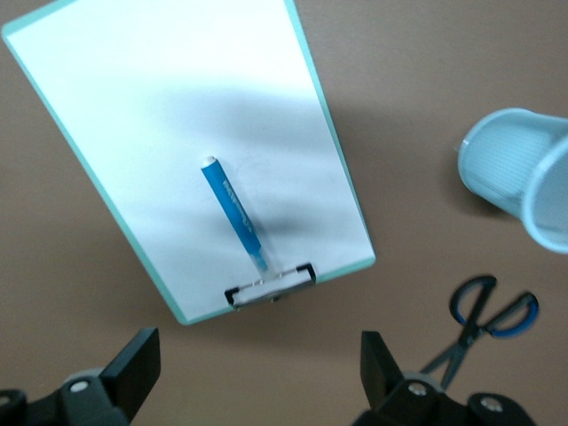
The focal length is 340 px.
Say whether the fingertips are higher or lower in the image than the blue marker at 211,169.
lower
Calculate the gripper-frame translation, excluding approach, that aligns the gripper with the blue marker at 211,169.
left: 5.3 cm, then up: 8.3 cm
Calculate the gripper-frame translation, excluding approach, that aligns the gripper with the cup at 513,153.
right: 17.5 cm, then up: 9.4 cm
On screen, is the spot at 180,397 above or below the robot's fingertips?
below
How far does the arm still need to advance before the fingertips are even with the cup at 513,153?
around 9.0 cm
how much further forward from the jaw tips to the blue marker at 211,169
around 14.6 cm
